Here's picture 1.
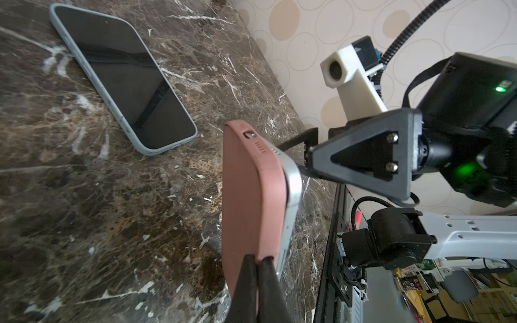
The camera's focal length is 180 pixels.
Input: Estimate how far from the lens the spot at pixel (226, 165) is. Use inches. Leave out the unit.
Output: 4.3
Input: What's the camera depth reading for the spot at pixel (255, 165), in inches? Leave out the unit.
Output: 2.9
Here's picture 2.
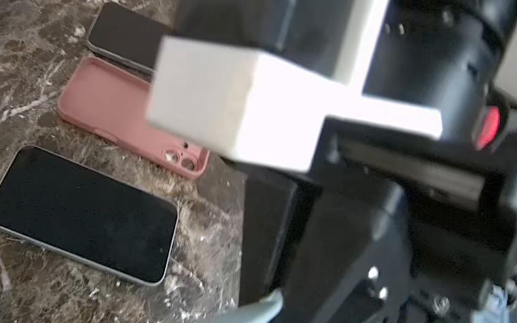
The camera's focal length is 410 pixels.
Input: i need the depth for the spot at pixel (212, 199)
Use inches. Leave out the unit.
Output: 15.5
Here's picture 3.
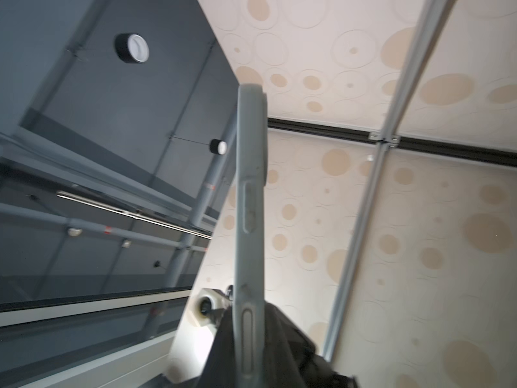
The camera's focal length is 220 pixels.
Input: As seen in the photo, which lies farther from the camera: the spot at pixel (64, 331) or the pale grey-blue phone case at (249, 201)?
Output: spot at pixel (64, 331)
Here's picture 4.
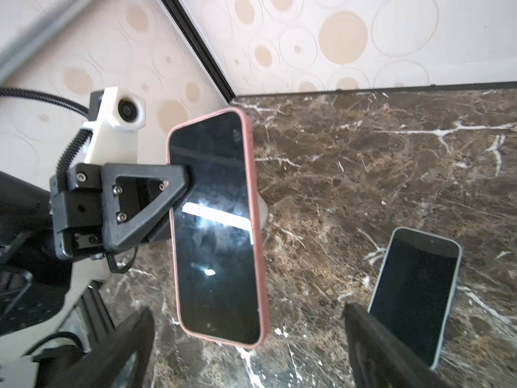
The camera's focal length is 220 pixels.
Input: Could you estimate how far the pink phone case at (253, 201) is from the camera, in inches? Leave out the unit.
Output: 5.4
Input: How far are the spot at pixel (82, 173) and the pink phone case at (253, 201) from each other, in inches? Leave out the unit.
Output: 5.5
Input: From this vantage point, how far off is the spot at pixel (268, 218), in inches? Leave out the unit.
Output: 17.6
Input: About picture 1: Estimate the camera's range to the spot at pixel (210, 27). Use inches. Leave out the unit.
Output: 15.4
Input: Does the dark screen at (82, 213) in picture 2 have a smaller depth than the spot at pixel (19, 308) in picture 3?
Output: Yep.
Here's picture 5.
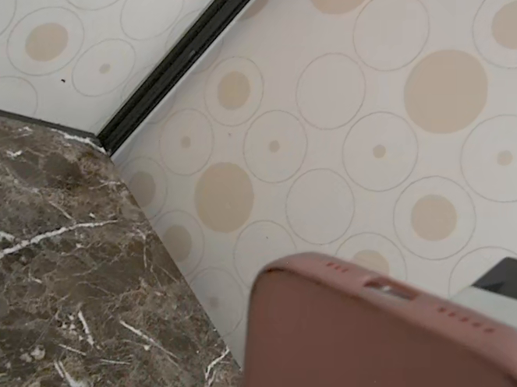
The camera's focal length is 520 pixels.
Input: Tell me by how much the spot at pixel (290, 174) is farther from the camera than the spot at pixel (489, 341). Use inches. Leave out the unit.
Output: 27.7
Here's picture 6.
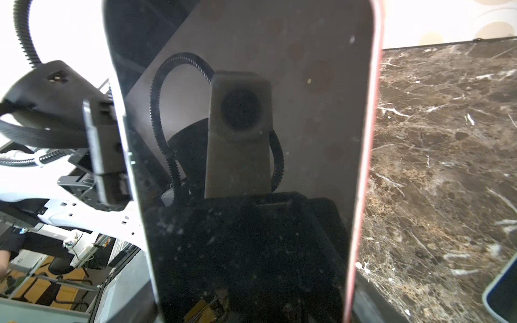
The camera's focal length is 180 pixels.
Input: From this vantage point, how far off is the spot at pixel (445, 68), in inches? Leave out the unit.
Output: 15.3
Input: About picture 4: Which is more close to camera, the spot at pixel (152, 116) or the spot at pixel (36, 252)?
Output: spot at pixel (36, 252)
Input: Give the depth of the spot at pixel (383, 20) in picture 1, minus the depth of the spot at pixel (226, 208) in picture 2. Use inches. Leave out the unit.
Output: 3.6
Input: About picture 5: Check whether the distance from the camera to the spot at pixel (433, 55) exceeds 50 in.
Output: Nope.
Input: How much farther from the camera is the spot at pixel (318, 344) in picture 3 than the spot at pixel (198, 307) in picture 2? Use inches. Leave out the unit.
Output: 13.4
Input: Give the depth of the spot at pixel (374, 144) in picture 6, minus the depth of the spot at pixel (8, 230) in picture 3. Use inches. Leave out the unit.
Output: -51.3
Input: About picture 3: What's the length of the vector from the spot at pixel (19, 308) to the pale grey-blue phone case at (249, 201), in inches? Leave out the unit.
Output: 77.4
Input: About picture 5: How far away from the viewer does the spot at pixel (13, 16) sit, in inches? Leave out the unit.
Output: 24.9
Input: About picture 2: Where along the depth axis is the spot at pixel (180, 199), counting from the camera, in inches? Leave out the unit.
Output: 14.8
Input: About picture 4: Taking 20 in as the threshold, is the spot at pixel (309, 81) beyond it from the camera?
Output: Yep.
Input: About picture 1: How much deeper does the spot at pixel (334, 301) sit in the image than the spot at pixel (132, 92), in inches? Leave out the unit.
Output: 4.9
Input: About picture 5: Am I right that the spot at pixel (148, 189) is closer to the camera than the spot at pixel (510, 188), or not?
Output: Nope.
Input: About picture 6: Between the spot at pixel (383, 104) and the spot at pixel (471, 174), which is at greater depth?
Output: spot at pixel (383, 104)
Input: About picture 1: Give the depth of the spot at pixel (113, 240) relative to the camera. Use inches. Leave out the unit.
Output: 5.2
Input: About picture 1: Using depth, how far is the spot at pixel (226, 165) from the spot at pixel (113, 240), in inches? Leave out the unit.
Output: 4.1
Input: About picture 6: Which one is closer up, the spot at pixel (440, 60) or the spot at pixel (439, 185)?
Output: spot at pixel (439, 185)
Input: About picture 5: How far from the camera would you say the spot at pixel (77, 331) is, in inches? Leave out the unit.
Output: 20.6
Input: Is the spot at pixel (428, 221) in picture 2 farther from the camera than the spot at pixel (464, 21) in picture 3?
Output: Nope.
